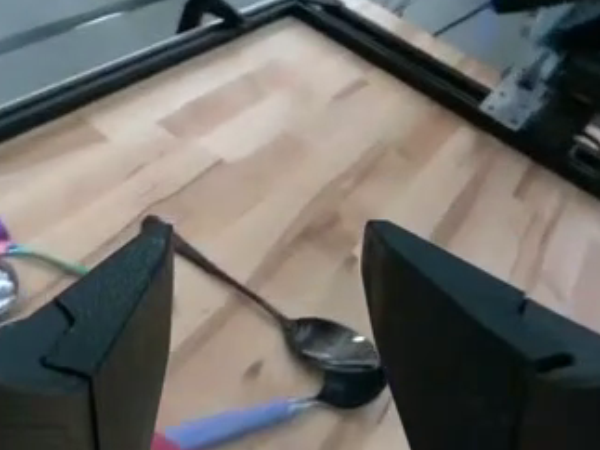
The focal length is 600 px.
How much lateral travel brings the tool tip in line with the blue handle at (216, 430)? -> 10 millimeters to the left
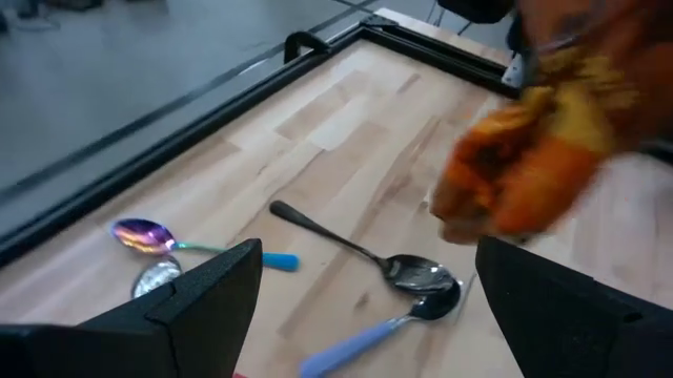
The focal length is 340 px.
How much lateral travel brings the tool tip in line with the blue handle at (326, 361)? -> 21 millimeters to the left
